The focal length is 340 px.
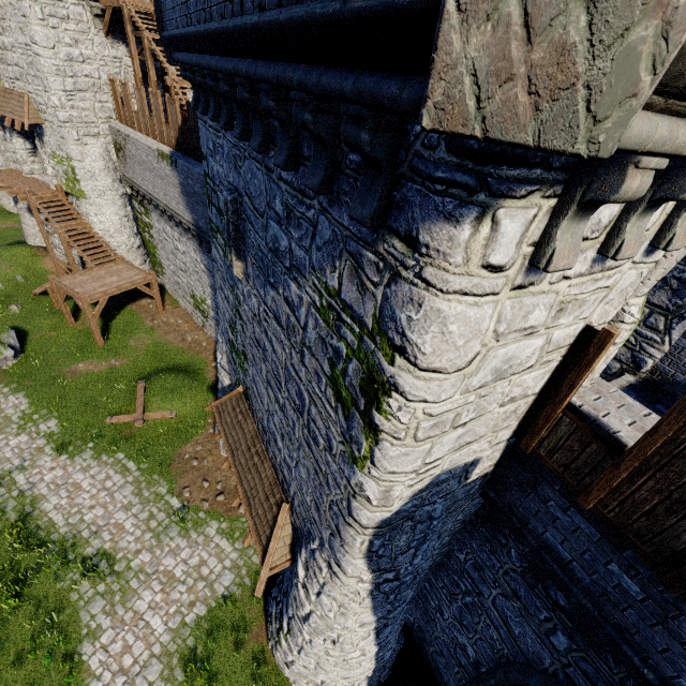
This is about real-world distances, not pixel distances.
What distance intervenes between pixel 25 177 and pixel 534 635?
1334 inches

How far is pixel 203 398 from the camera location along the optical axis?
1789 centimetres

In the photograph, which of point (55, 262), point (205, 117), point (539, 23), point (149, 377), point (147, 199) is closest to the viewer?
point (539, 23)

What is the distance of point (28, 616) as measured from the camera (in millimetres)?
10445

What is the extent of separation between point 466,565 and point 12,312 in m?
27.8

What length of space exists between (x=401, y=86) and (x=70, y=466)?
59.8ft

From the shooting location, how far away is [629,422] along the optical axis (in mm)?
4453

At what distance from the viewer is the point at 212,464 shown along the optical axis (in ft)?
49.7

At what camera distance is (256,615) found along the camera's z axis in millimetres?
11156

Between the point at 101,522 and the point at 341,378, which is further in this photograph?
the point at 101,522

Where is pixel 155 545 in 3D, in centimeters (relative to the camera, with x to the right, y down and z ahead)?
(-676, 730, 1240)

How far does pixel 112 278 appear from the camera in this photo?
65.6 feet

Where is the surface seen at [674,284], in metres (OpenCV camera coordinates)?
(6.02, -1.06, 6.22)

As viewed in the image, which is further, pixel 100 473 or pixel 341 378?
pixel 100 473

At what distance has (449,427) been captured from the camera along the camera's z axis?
396 centimetres

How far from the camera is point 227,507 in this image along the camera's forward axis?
45.2 feet

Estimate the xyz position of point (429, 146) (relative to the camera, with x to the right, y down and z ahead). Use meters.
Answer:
(0.60, -1.36, 2.37)

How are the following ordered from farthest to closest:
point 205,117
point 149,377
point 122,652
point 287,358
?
point 149,377 > point 122,652 > point 205,117 > point 287,358

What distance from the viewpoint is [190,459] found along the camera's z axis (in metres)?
15.2

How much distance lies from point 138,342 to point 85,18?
55.0 feet

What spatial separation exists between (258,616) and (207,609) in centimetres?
168

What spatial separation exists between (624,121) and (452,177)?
969 mm
